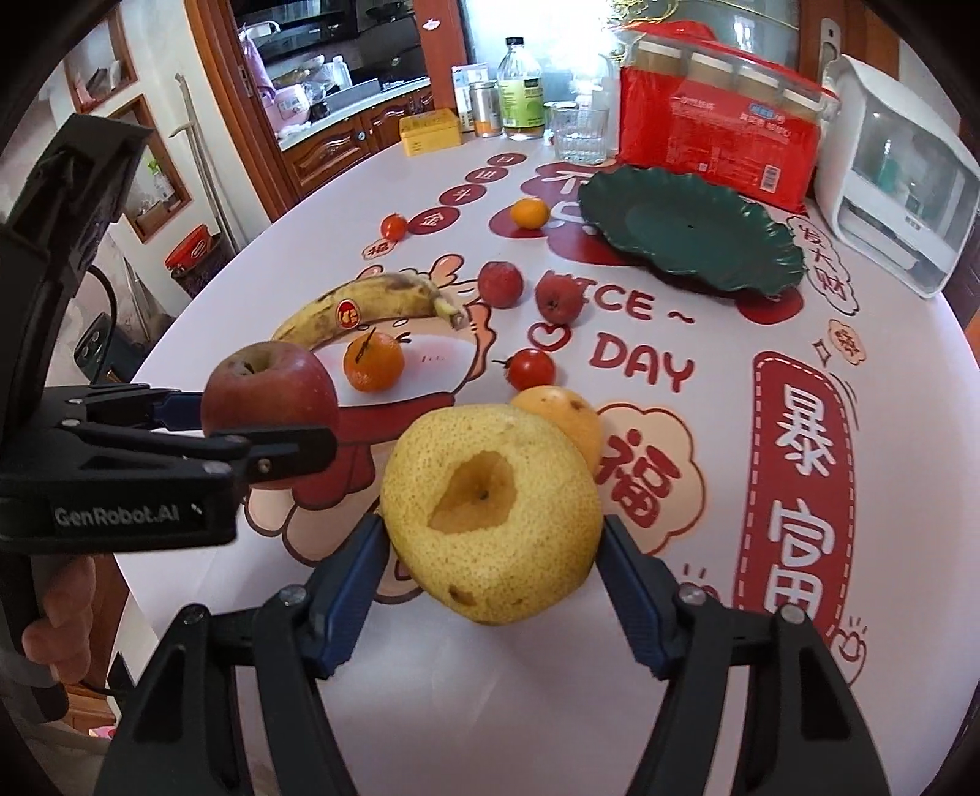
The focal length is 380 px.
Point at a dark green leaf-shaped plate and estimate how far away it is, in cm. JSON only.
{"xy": [686, 227], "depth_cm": 30.0}
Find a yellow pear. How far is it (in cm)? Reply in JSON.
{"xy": [493, 512], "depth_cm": 9.3}
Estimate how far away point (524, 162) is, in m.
0.43
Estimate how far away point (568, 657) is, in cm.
14.8
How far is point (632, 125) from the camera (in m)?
0.35
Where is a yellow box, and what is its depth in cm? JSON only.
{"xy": [429, 132], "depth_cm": 48.0}
